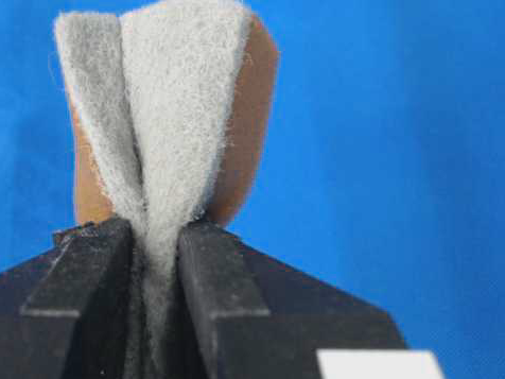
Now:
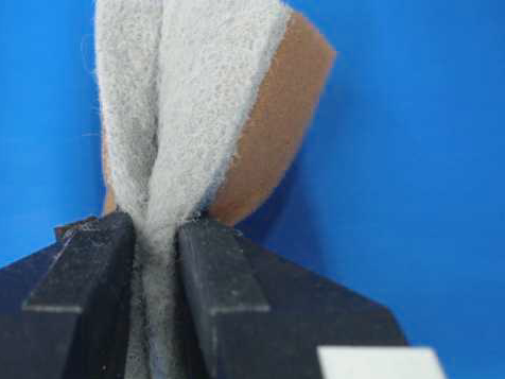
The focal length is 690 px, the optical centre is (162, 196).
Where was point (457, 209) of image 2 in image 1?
hidden
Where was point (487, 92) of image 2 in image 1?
[433, 300]
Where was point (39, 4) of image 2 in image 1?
hidden
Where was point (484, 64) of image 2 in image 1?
[433, 282]
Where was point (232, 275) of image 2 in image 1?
on the gripper
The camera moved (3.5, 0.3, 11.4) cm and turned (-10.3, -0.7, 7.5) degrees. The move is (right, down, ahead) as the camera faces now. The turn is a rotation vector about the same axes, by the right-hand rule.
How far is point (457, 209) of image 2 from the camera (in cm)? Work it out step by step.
Same point in image 1: hidden, so can't triangulate
Depth ≈ 18.0 cm
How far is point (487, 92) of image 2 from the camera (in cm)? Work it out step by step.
Same point in image 1: (433, 300)
Lens distortion: small
Without the rotation = (433, 300) rotated by (10.3, 0.7, -7.5) degrees = (444, 139)
Shift in y = 139 - 92 = 47 px
Pixels from centre = 139 - 196 = -57 px
Depth = (focal length * move down - pixels from centre * move ahead) / shift = (690 * 0.3 - (-57) * 11.4) / 47 = (207 - (-649.8)) / 47 = 856.8 / 47 = 18.2 cm
